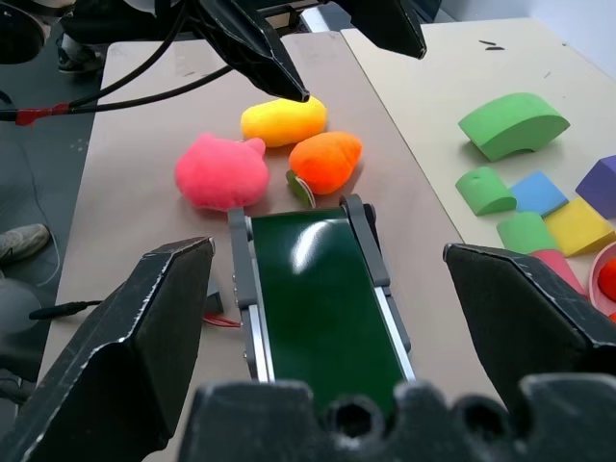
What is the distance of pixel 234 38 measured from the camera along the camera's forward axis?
14.8cm

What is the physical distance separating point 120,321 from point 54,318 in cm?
31.0

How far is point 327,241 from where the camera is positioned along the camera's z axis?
0.295 metres

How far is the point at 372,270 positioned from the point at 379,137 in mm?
261

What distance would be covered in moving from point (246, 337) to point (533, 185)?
34.9cm

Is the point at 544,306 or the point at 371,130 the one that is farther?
the point at 371,130

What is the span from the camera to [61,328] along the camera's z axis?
0.303 meters

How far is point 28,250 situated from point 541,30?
4.978 ft

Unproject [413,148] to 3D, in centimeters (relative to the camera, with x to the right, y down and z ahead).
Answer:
(13.8, -10.2, 47.4)

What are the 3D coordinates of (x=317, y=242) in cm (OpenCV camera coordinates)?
(1.1, 0.9, 29.4)

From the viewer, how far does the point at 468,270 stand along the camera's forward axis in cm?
9.2

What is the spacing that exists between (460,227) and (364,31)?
0.249 m

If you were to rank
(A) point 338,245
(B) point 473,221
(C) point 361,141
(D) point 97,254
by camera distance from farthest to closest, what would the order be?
(C) point 361,141
(B) point 473,221
(D) point 97,254
(A) point 338,245

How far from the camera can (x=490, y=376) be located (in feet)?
0.273

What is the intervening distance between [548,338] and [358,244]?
0.230 metres

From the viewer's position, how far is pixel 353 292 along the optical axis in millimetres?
267

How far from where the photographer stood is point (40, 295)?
416mm

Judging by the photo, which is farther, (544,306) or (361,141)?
(361,141)

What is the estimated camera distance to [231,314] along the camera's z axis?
0.317 m

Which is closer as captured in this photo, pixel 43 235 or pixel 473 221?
pixel 473 221

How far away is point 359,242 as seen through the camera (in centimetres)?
29.2

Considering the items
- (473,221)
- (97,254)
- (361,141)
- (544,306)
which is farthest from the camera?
(361,141)

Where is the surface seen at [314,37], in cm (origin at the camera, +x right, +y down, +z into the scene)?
(2.0, -33.9, 66.2)
